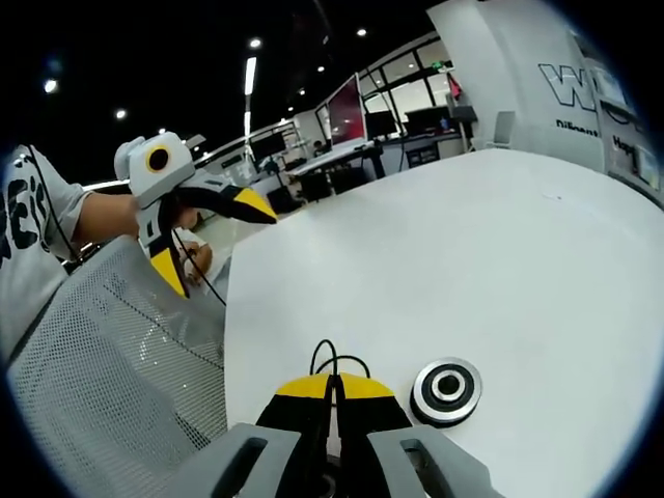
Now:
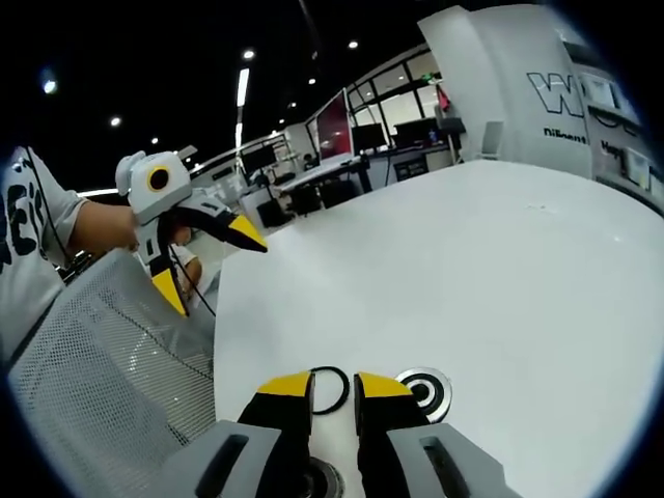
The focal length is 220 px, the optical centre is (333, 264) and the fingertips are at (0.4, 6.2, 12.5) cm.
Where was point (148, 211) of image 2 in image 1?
[149, 193]
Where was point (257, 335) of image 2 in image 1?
[270, 324]
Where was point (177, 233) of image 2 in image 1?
[182, 216]
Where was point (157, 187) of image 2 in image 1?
[156, 168]
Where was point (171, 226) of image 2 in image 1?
[175, 209]
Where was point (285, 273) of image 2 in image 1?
[298, 259]
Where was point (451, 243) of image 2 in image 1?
[469, 230]
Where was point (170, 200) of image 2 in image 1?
[172, 181]
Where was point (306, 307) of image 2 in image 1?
[321, 294]
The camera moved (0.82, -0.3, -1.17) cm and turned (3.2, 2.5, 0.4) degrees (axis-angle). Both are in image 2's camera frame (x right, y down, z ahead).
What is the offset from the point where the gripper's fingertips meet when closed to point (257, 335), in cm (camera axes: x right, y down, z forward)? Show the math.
Match in image 1: (270, 324)
Lens distortion: small
Without the rotation = (270, 324) rotated by (-3.2, -2.5, -0.4) degrees = (259, 339)
Disparity in y = 339 - 335 = 4 px, too small to triangulate
Depth ≈ 22.7 cm
Right of the camera ≈ -8.5 cm
Down from the camera ≈ 8.0 cm
Offset = (right, down, depth) - fingertips = (-8.5, 8.0, 22.7) - (0.4, 6.2, 12.5) = (-8.9, 1.8, 10.2) cm
Would closing now pinch that exact spot? no
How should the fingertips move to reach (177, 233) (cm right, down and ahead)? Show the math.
Match in image 1: (182, 216)
Lens distortion: too large to triangulate
Depth ≈ 23.5 cm
Right of the camera ≈ -20.6 cm
Down from the camera ≈ -4.0 cm
Offset = (right, down, depth) - fingertips = (-20.6, -4.0, 23.5) - (0.4, 6.2, 12.5) = (-21.0, -10.2, 11.0) cm
Would closing now pinch that exact spot? no
